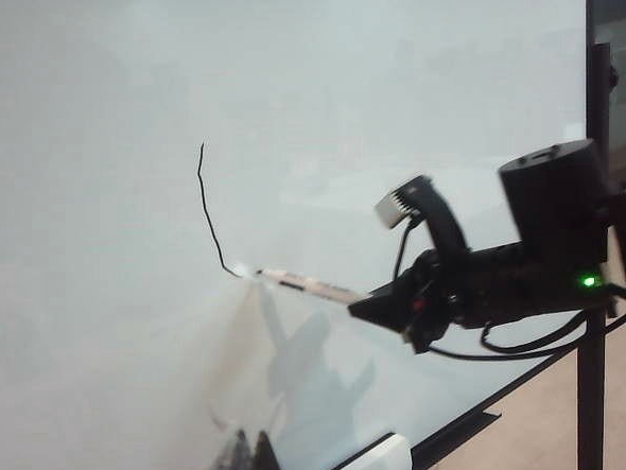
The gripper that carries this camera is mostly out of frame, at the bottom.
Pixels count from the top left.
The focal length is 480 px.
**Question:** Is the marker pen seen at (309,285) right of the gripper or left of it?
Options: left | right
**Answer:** right

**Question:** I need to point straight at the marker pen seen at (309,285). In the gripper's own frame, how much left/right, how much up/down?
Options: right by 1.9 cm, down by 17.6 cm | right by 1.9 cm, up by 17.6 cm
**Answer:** right by 1.9 cm, down by 17.6 cm

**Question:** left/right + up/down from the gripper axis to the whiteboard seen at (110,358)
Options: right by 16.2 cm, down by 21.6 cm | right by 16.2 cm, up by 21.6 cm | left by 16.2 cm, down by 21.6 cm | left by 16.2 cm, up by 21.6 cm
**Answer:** left by 16.2 cm, down by 21.6 cm

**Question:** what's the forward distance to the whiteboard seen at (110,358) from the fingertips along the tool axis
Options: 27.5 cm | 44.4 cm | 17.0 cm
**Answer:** 27.5 cm

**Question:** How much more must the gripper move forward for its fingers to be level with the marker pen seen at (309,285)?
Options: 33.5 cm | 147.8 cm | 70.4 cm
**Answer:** 33.5 cm

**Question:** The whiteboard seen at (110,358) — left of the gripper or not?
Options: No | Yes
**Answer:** Yes

